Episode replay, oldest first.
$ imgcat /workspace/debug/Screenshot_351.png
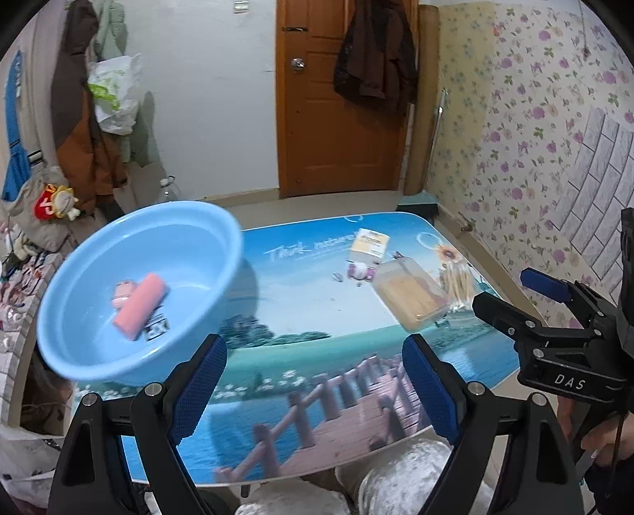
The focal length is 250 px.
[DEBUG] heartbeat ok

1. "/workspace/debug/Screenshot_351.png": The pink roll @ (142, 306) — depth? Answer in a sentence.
The distance between the lens and the pink roll @ (142, 306) is 24.0 centimeters.
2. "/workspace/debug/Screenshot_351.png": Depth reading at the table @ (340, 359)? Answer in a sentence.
The camera's distance to the table @ (340, 359) comes out to 23.3 centimeters.
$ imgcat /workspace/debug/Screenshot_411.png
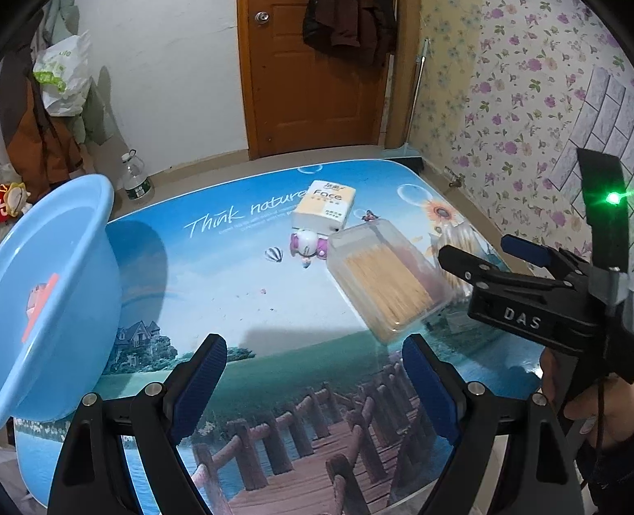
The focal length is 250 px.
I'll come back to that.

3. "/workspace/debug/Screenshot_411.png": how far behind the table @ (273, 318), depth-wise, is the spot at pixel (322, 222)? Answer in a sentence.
From the viewpoint, the spot at pixel (322, 222) is farther than the table @ (273, 318) by approximately 5.0 centimeters.
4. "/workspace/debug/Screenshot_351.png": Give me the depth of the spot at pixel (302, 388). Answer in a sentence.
Seen from the camera, the spot at pixel (302, 388) lies at a depth of 20.7 centimeters.
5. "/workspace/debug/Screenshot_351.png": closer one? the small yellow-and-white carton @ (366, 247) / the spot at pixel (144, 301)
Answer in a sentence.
Between the small yellow-and-white carton @ (366, 247) and the spot at pixel (144, 301), the lens is nearest to the spot at pixel (144, 301).
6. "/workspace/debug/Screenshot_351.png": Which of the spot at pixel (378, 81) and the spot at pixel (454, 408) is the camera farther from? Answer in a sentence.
Out of the spot at pixel (378, 81) and the spot at pixel (454, 408), the one further from the camera is the spot at pixel (378, 81).
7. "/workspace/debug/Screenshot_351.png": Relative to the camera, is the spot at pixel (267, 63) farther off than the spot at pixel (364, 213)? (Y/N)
N
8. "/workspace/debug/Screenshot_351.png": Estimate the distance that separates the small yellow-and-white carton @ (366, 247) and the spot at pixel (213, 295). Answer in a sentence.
As the crow flies, the small yellow-and-white carton @ (366, 247) to the spot at pixel (213, 295) is 22.9 centimeters.
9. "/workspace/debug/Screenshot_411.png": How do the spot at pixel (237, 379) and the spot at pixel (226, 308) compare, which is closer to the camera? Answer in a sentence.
Of the spot at pixel (237, 379) and the spot at pixel (226, 308), the shallower in depth is the spot at pixel (237, 379).
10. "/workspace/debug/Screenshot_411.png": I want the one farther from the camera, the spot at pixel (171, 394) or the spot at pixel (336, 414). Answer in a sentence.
Of the spot at pixel (171, 394) and the spot at pixel (336, 414), the more remote from the camera is the spot at pixel (336, 414).
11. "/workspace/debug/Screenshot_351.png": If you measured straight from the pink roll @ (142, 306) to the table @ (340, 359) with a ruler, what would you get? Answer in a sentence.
The distance separating the pink roll @ (142, 306) and the table @ (340, 359) is roughly 23.4 centimeters.
